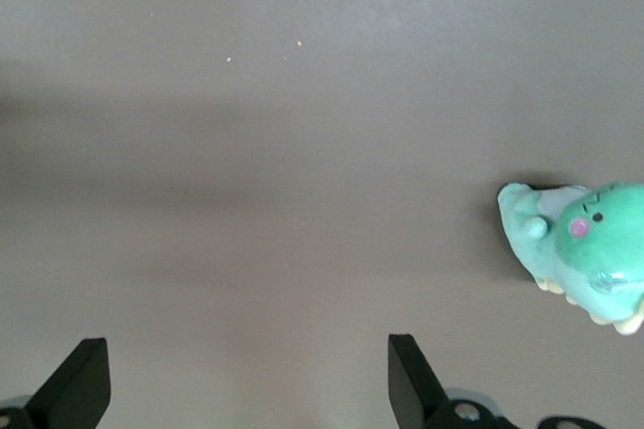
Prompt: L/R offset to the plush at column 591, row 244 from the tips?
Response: 283 millimetres right

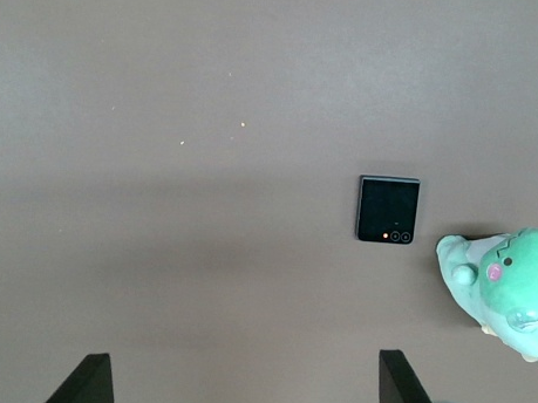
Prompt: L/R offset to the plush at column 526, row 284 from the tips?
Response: 244 millimetres right

